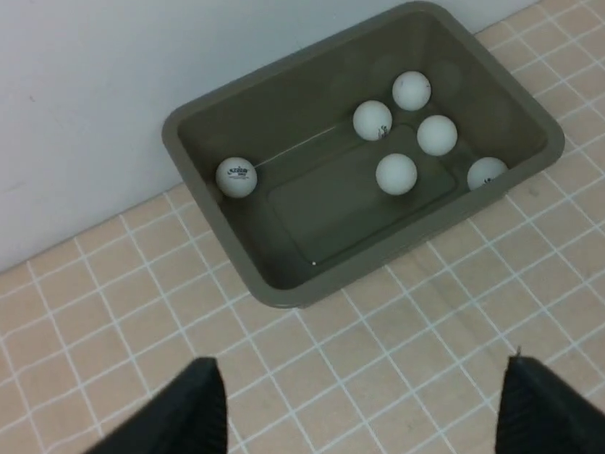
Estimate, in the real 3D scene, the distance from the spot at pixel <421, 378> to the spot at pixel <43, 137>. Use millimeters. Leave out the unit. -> 376
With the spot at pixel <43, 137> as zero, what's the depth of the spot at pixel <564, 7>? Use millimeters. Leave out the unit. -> 194
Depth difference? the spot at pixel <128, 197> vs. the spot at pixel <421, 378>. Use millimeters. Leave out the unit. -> 115
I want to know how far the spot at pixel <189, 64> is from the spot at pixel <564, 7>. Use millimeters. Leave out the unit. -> 456
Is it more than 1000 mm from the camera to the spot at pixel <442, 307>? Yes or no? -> no
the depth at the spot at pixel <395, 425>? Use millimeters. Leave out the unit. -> 536
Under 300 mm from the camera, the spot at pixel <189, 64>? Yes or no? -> no
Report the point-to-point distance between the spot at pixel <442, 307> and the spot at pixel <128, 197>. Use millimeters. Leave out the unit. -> 328
